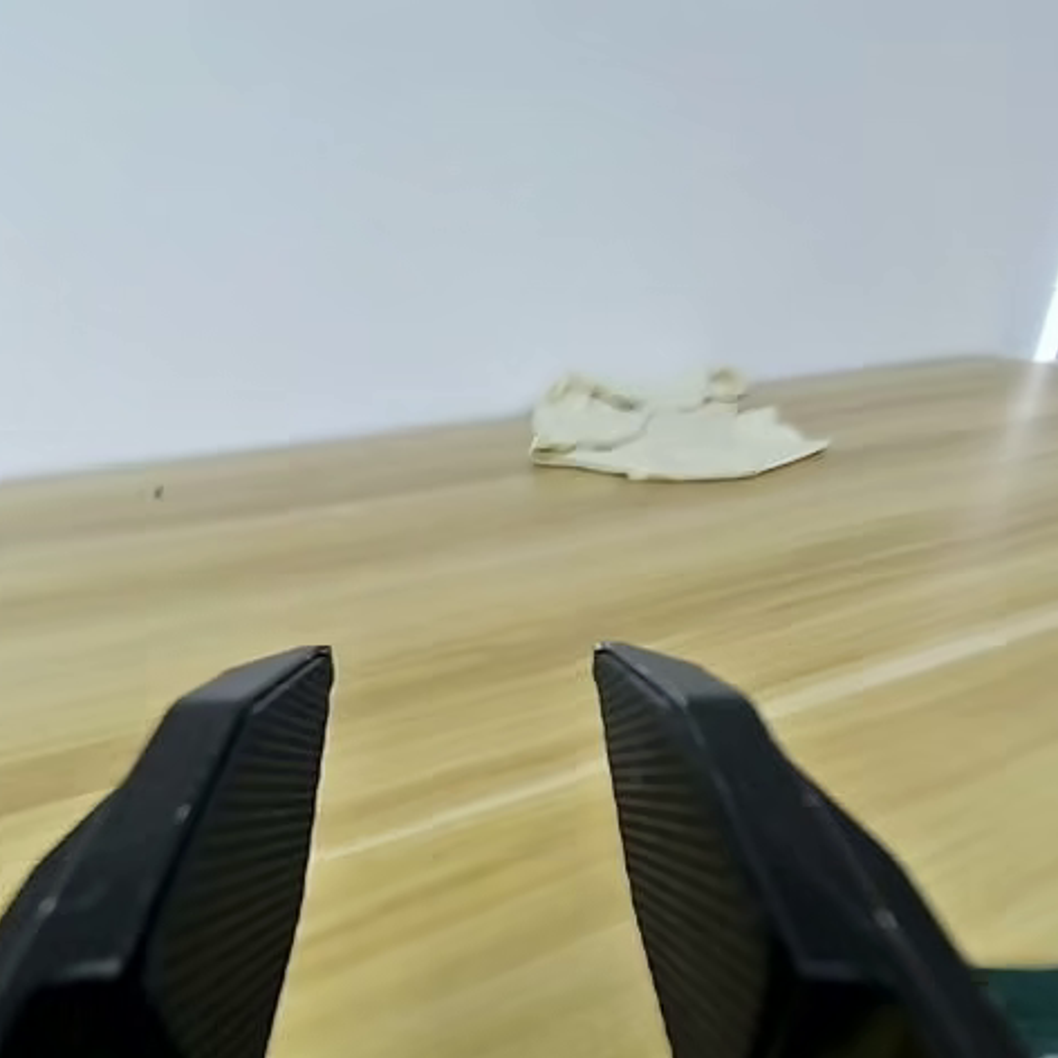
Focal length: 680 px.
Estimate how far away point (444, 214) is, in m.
0.534
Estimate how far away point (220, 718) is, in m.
0.071
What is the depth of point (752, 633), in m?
0.300
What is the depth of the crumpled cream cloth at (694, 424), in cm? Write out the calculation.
Physical size ~ 22.8 cm
Edges: (532, 424), (792, 424)
Apparent size = 792 - 532 = 260 px
Depth = focal length * physical size / apparent size = 680 * 22.8 / 260 = 59.6 cm
